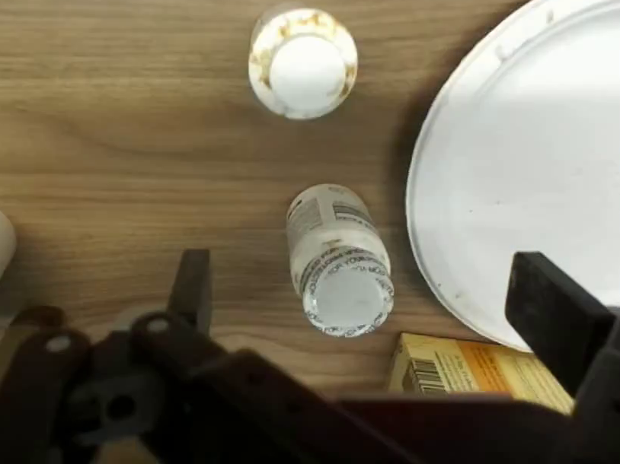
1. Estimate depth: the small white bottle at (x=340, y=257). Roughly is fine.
It's roughly 23 cm from the lens.
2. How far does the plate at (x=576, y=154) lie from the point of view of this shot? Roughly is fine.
30 cm, roughly.
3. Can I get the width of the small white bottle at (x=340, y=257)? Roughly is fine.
Maybe 4 cm.
